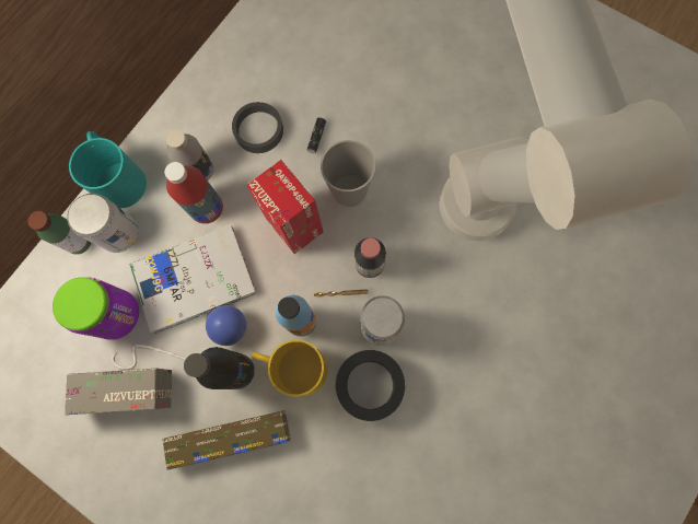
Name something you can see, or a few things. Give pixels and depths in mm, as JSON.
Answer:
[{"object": "cup", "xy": [348, 171], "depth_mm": 977}, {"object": "ball", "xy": [225, 325], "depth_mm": 872}, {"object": "bottle", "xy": [57, 232], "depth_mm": 885}]

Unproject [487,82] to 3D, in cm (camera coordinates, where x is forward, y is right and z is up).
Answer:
(102.9, 26.0, 33.7)

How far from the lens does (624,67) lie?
40.48 inches

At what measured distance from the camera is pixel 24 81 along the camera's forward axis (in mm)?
980

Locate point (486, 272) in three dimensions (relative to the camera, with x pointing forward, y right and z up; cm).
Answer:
(94.7, 23.7, -1.9)

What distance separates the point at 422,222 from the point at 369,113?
0.23m

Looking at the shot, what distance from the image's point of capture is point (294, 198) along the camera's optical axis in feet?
2.66

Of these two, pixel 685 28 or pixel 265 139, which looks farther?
pixel 685 28

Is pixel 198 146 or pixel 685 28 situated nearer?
pixel 198 146

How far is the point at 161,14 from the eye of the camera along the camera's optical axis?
1.18 metres

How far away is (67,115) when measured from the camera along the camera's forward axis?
1113 mm

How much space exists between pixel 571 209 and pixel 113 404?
2.341 feet

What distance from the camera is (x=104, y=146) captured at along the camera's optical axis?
0.94 m

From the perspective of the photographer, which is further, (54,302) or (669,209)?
(669,209)

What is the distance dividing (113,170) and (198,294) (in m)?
0.30

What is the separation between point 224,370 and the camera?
0.76 meters

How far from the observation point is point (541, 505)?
859mm

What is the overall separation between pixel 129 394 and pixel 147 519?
0.21m
